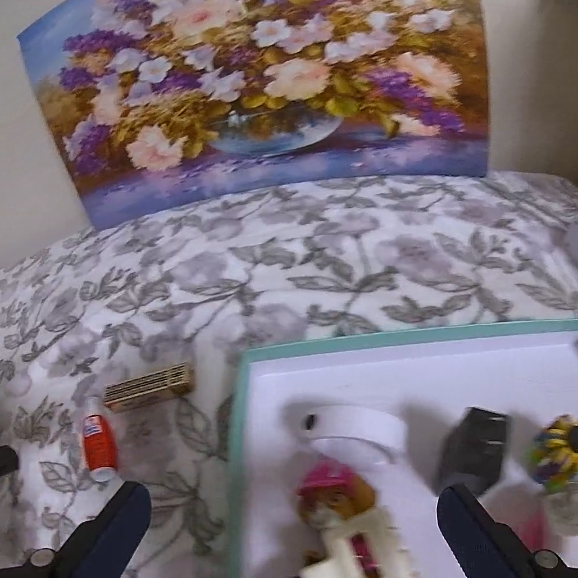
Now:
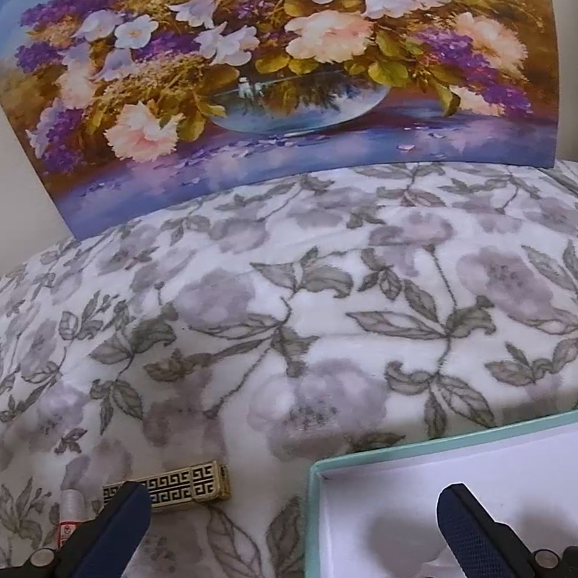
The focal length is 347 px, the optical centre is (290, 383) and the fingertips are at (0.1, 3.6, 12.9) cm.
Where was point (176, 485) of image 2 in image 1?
[158, 379]
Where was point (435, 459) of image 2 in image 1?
[335, 363]
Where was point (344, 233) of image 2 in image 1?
[296, 227]
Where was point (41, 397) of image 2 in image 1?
[62, 339]
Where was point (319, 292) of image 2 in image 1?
[272, 265]
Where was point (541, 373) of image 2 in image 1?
[430, 315]
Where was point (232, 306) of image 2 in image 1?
[211, 273]
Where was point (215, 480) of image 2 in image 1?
[184, 375]
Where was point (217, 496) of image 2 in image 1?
[185, 385]
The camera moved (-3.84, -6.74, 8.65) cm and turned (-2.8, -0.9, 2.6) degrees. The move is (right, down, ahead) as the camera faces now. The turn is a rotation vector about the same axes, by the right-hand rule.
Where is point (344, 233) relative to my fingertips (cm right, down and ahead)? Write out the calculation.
In image 1: (296, 227)
Lens distortion: too large to triangulate
Depth ≈ 25.1 cm
Right of the camera ≈ 4.2 cm
Down from the camera ≈ -11.7 cm
From the fingertips = (right, down, depth) - fingertips = (4.2, -11.7, 25.1) - (0.1, 3.6, 12.9) = (4.1, -15.3, 12.2) cm
Would closing now pinch that exact spot? no
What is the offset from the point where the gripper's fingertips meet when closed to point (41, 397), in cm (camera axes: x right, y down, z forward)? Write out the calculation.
In image 1: (62, 339)
Lens distortion: too large to triangulate
Depth ≈ 23.4 cm
Right of the camera ≈ -20.8 cm
Down from the camera ≈ 1.2 cm
From the fingertips = (right, down, depth) - fingertips = (-20.8, 1.2, 23.4) - (0.1, 3.6, 12.9) = (-20.9, -2.4, 10.5) cm
Would closing now pinch that exact spot? no
